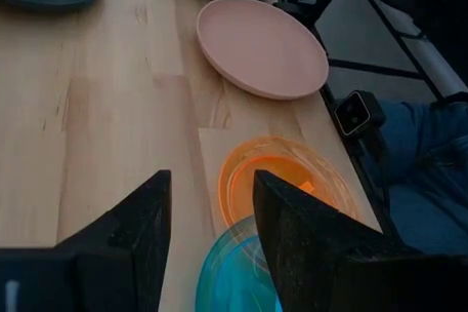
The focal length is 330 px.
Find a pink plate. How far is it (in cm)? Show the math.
Position in the image: (263, 50)
Opposite edges: (198, 18), (325, 81)
Apparent span = √((325 - 198)² + (81 - 18)²) = 142 px
Real span ≈ 19.8 cm
Distance = focal length × real span / apparent span = 330 × 19.8 / 142 = 46.0 cm
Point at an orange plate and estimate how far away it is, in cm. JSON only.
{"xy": [270, 153], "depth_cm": 38.3}
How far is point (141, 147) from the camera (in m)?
0.34
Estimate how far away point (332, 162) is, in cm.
40.9
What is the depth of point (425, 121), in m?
0.51
